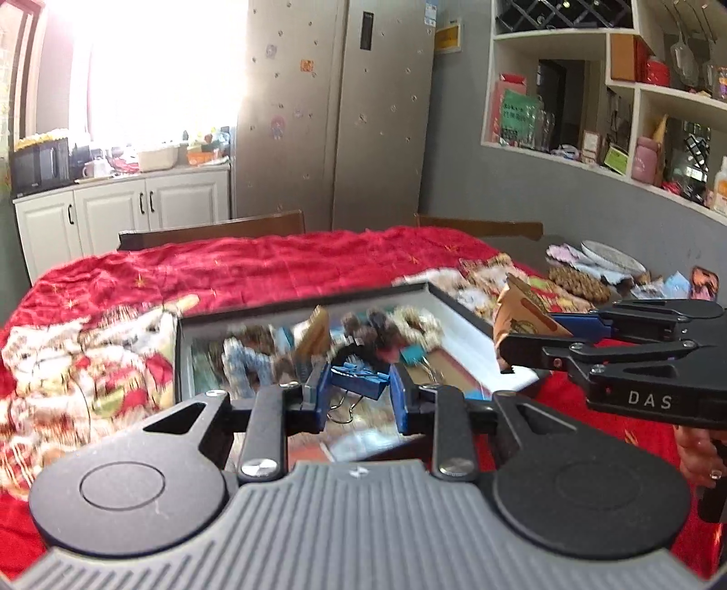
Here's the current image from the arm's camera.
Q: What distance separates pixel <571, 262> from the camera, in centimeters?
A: Close to 73.7 centimeters.
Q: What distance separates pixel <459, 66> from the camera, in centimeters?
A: Close to 134.0 centimeters.
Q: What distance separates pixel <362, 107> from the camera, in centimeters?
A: Close to 138.5 centimeters.
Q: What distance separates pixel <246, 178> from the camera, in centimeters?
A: Close to 133.7 centimeters.
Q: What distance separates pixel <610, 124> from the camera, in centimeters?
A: Close to 160.7 centimeters.
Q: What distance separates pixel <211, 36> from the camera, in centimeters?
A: Close to 154.4 centimeters.
